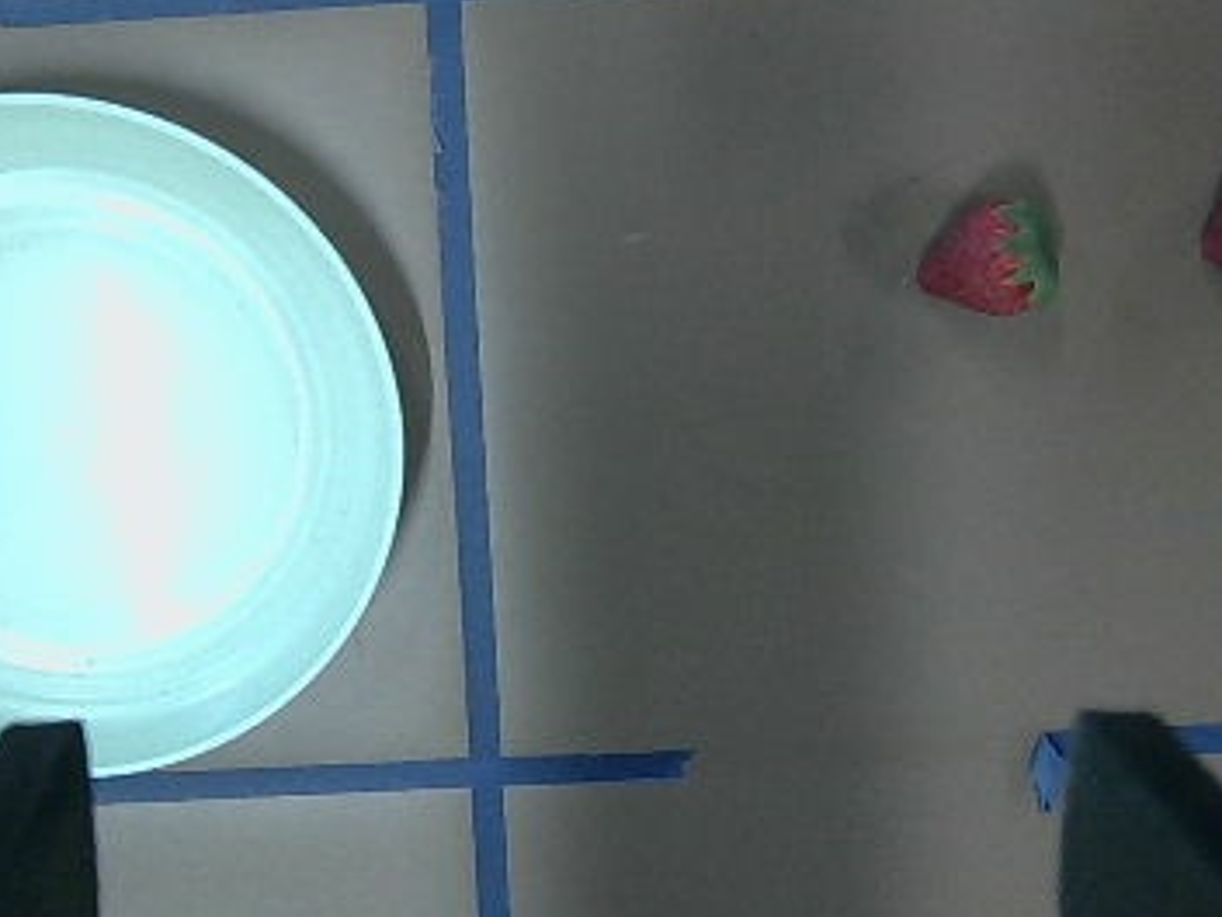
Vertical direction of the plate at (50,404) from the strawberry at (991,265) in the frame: down
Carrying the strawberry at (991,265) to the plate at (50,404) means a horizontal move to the left in the frame.
